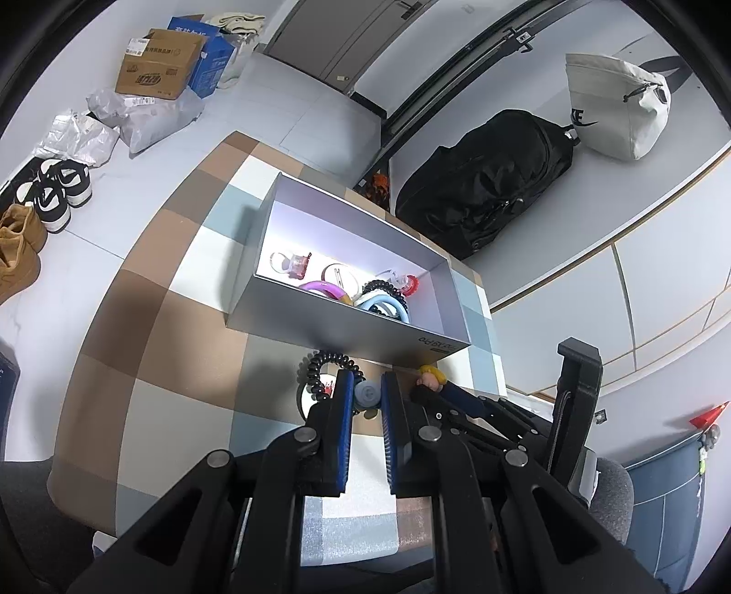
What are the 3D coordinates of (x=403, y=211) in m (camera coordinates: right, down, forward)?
(0.094, -0.241, 0.645)

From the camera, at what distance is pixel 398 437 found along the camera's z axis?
0.255ft

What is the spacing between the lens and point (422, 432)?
3.11 inches

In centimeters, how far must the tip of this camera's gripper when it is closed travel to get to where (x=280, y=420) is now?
7.1

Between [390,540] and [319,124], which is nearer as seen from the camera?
[390,540]

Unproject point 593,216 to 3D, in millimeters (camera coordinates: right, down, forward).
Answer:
(432, -179, 377)

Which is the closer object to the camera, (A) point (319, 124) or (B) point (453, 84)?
(B) point (453, 84)

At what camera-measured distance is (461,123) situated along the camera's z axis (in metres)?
0.893

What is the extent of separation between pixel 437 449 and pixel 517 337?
27.75 inches

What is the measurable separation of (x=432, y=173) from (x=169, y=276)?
620 mm

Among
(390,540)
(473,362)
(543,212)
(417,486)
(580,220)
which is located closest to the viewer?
(417,486)

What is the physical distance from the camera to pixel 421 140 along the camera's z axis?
3.715 feet

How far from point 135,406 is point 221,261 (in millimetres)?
120

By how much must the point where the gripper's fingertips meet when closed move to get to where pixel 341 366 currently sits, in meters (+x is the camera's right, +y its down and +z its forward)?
(-0.017, 0.007, 0.082)

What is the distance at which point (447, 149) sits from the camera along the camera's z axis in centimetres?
61.4

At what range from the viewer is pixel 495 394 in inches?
13.01

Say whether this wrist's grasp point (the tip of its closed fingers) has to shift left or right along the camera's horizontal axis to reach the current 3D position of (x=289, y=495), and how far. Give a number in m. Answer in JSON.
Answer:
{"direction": "left", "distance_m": 0.017}

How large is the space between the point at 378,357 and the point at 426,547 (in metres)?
0.175

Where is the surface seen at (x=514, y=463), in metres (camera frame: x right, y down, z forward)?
(0.041, 0.042, 0.062)

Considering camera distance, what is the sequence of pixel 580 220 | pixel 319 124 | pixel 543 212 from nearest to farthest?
pixel 580 220, pixel 543 212, pixel 319 124

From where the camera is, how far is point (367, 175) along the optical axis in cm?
106.9

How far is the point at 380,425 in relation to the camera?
20.7cm

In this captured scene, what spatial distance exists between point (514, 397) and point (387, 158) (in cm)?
117.4

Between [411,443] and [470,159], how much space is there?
23.73 inches

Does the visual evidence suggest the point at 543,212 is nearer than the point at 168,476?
No

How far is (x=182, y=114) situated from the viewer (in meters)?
0.636

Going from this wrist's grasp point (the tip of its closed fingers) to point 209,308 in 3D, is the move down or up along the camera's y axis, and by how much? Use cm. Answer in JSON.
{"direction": "up", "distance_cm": 3.7}
